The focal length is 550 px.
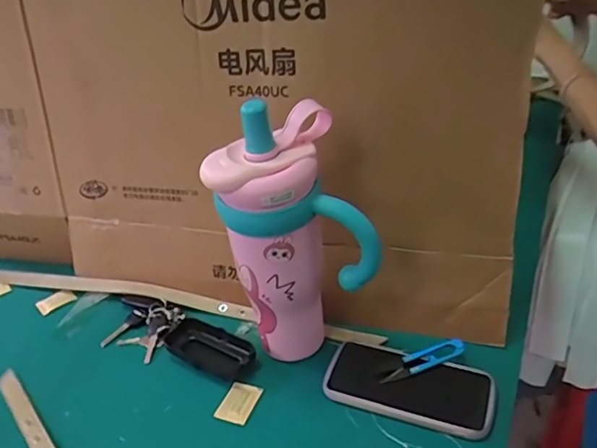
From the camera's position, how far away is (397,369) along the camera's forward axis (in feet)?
1.964

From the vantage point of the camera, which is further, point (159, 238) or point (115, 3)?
point (159, 238)

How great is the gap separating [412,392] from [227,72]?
1.348 ft

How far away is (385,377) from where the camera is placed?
0.595m

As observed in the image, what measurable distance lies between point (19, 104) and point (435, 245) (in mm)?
578

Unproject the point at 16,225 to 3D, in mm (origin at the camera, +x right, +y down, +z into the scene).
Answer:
(-415, 3, 805)

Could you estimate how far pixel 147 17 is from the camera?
638 mm

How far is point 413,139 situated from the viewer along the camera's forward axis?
21.70 inches

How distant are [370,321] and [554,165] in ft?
2.439

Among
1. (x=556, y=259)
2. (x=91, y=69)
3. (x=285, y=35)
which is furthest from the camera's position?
(x=556, y=259)

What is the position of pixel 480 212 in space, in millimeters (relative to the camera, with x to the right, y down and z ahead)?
(210, -14, 630)

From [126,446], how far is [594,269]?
0.897 meters

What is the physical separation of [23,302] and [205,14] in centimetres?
48.2

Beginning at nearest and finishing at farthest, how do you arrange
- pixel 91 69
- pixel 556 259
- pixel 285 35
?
pixel 285 35, pixel 91 69, pixel 556 259

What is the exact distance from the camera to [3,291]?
0.810m

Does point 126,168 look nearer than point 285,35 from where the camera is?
No

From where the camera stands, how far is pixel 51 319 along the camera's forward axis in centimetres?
74.9

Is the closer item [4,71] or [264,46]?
[264,46]

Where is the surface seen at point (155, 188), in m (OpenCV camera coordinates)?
(-0.186, -0.046, 0.710)

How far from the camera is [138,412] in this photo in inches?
23.79

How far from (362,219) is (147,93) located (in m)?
0.330

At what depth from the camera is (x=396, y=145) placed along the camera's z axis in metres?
0.585

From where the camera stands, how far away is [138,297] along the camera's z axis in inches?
29.23
